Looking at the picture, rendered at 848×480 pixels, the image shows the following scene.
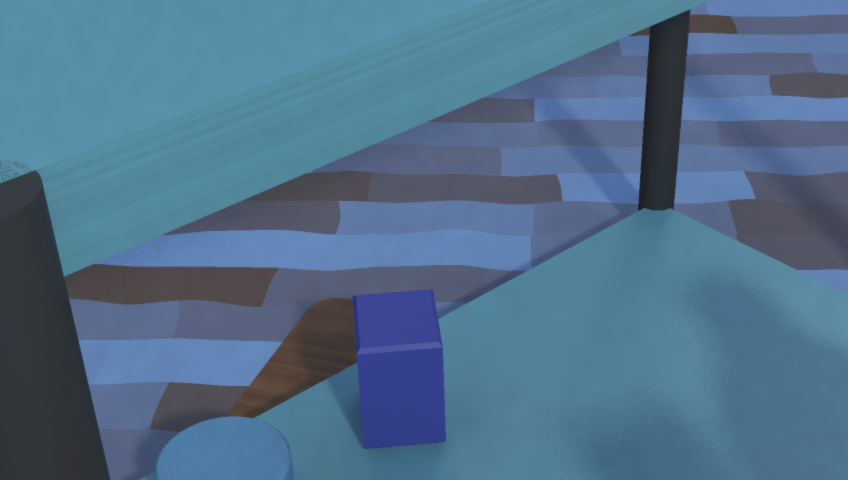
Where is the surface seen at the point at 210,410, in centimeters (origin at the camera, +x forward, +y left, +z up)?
(48.1, 8.1, -6.4)

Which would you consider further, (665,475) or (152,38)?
(665,475)

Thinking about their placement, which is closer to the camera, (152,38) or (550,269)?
(152,38)

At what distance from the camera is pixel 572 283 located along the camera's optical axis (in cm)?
51.4

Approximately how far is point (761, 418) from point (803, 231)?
154 millimetres

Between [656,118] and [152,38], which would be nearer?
[152,38]

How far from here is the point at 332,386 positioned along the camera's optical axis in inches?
18.28

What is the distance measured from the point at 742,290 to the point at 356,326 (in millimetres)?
171

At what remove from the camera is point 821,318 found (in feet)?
1.603

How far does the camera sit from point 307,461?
431 millimetres

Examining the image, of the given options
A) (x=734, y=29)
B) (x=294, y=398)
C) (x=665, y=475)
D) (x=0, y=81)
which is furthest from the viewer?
(x=734, y=29)

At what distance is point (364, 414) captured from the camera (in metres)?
0.425

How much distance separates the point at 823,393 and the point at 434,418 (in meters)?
0.140

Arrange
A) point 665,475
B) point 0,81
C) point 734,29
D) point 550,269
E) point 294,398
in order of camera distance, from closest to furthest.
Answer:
point 0,81 < point 665,475 < point 294,398 < point 550,269 < point 734,29

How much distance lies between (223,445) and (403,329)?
2.72 inches

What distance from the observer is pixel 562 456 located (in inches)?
16.89

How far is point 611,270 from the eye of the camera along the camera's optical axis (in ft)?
1.709

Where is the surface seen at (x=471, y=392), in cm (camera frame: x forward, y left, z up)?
(45.9, -1.7, -5.5)

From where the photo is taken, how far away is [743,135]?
0.647 m

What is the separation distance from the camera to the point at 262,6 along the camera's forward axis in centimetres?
19.5

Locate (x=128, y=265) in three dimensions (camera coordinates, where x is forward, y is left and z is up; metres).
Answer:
(0.566, 0.132, -0.011)

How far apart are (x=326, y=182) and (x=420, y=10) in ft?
1.419

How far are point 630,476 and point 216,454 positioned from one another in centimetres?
13.5
